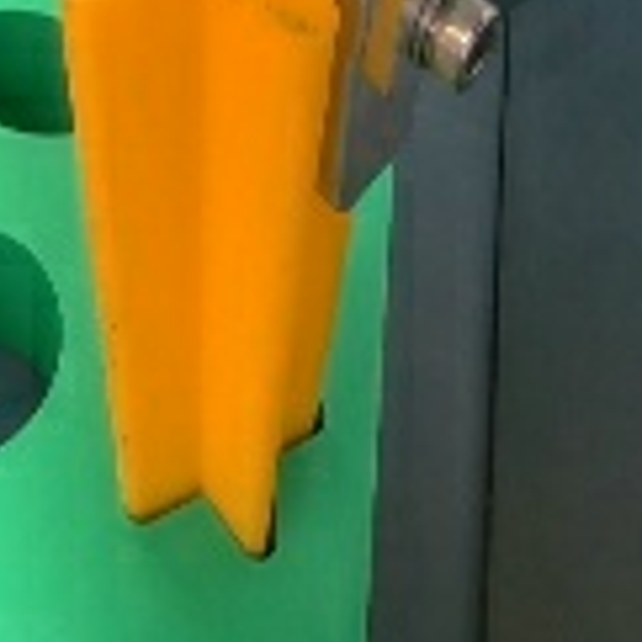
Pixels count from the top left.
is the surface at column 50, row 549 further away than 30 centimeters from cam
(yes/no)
No
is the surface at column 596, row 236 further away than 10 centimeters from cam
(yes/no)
Yes
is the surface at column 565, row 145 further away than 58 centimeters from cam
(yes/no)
No
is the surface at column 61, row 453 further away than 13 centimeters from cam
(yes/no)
Yes
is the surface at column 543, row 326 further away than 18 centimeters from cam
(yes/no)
Yes
